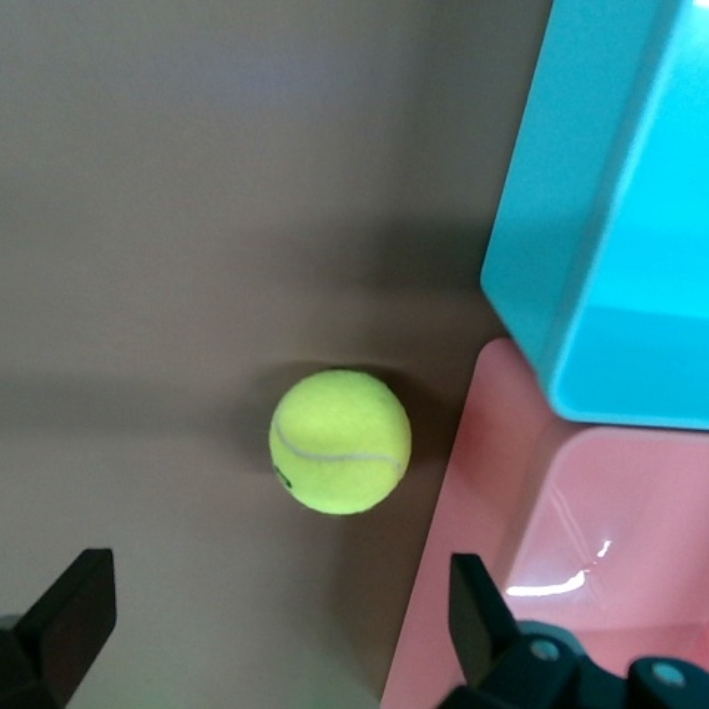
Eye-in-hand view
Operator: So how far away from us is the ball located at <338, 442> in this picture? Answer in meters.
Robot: about 0.246 meters
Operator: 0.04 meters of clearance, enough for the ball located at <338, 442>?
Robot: no
